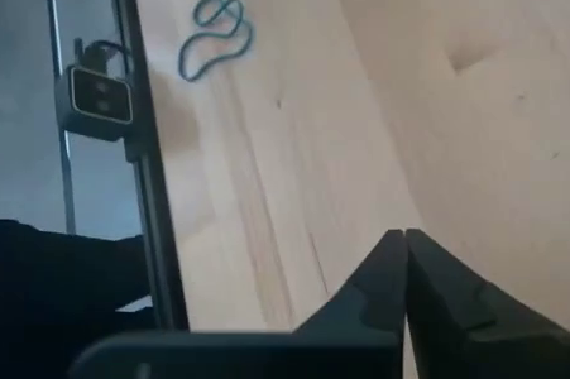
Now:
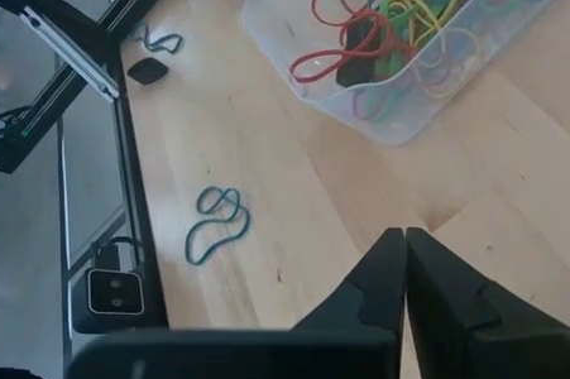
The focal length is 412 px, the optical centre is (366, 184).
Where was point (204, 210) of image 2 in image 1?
[201, 21]
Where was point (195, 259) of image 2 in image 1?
[188, 75]
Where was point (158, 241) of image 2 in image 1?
[149, 51]
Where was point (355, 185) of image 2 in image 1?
[378, 9]
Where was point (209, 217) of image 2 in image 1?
[206, 30]
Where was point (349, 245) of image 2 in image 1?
[360, 77]
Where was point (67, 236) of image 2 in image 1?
[59, 55]
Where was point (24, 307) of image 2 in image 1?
[21, 120]
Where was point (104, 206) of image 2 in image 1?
[97, 27]
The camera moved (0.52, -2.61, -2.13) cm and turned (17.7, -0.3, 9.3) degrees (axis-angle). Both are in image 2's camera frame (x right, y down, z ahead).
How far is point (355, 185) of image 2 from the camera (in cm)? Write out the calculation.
Same point in image 1: (378, 9)
Lens distortion: small
Without the rotation = (378, 9) rotated by (-17.7, 0.3, -9.3) degrees = (363, 145)
Disparity in y = 145 − 185 = -40 px
Pixels from centre = 145 − 184 = -39 px
Depth = (focal length × move down − pixels from centre × move ahead) ÷ disparity = (412 × (-2.61) − (-39) × (-2.13)) ÷ (-40) = (-1075.32 − 83.07) ÷ (-40) = -1158.39 ÷ (-40) = 29.0 cm
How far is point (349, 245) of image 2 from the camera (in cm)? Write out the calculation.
Same point in image 1: (360, 77)
Lens distortion: small
Without the rotation = (360, 77) rotated by (-17.7, 0.3, -9.3) degrees = (356, 208)
Disparity in y = 208 − 245 = -37 px
Pixels from centre = 208 − 184 = 24 px
Depth = (focal length × move down − pixels from centre × move ahead) ÷ disparity = (412 × (-2.61) − 24 × (-2.13)) ÷ (-37) = (-1075.32 − (-51.12)) ÷ (-37) = -1024.2 ÷ (-37) = 27.7 cm
